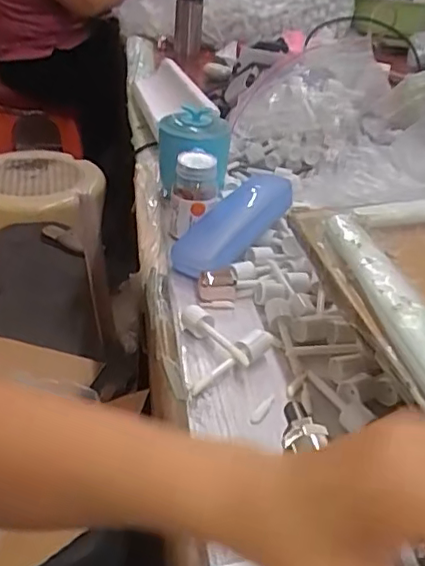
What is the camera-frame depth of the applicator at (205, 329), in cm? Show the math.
Opposite edges: (183, 309), (250, 364)
Physical size across the line of sight ~ 6.8 cm
Apparent size = sqrt((250 - 183)**2 + (364 - 309)**2) = 87 px
Focal length ~ 590 px
Distance = focal length * physical size / apparent size = 590 * 6.8 / 87 = 46.1 cm
